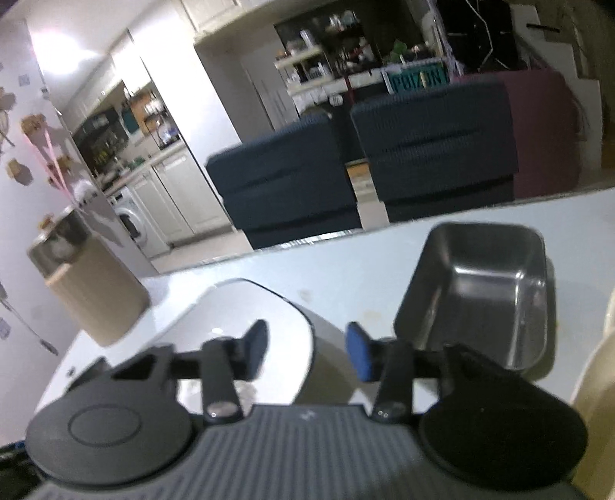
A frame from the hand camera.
What's the depth to the spot at pixel 367,65?
[a] 263.7 cm
[b] 141.1 cm
Answer:
b
Estimate the real-world distance between the spot at pixel 447,229 and the spot at pixel 367,65.
[a] 168.6 cm
[b] 115.0 cm
Answer:
a
Between the spot at pixel 82,289 and the spot at pixel 173,459, how far is it?
[a] 42.4 cm
[b] 184.5 cm
[c] 88.5 cm
Answer:
a
In terms of depth, which comes first from the camera: the spot at pixel 101,223 or the spot at pixel 173,459?
[a] the spot at pixel 173,459
[b] the spot at pixel 101,223
Answer:
a
